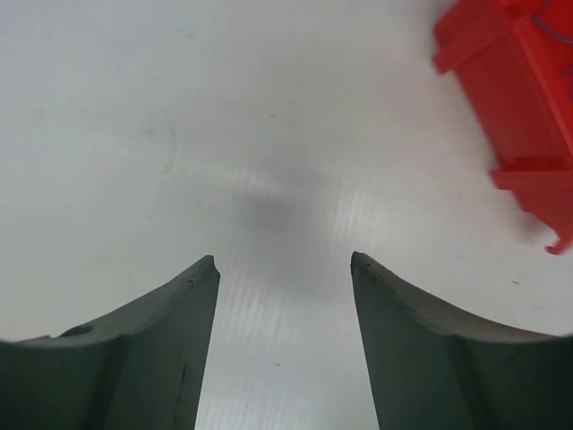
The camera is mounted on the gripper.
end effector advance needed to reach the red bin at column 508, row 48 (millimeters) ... 95
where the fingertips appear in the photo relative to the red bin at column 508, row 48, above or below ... below
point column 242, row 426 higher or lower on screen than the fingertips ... lower
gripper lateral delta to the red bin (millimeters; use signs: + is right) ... 112
